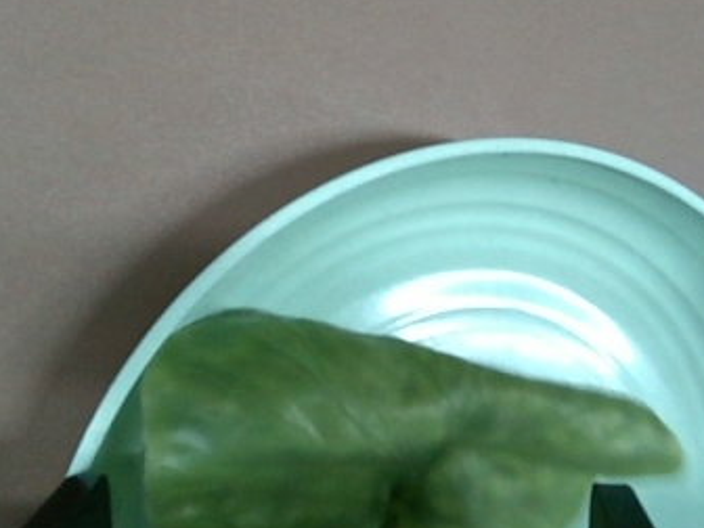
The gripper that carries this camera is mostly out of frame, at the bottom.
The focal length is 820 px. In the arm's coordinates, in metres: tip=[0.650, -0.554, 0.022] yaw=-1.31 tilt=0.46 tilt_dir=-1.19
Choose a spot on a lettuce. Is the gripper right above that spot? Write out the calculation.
Lettuce: pixel (378, 489)
Spot straight below the gripper: (351, 521)
Offset right in the image ~ 0.003 m
Offset up in the image ~ 0.007 m
Image right, in the arm's axes = (cos(yaw), sin(yaw)) = (cos(-1.31), sin(-1.31)) = (0.258, -0.966)
Image up, in the arm's axes = (-sin(yaw), cos(yaw)) = (0.966, 0.258)
Move = offset right * image right + offset up * image up = 0.003 * (0.258, -0.966) + 0.007 * (0.966, 0.258) = (0.008, -0.001) m
Goal = tip + move = (0.650, -0.554) + (0.008, -0.001) = (0.658, -0.555) m
Distance to move = sqrt(0.008**2 + (-0.001)**2) = 0.008 m
Lined up (within 0.02 m)? 0.008 < 0.02, so yes
